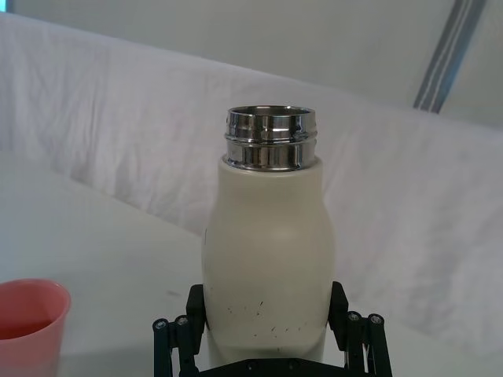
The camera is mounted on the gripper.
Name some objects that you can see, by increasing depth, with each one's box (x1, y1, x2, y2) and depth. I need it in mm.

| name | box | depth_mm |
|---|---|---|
| pink plastic cup | [0, 279, 71, 377] | 265 |
| white cloth | [0, 15, 503, 354] | 482 |

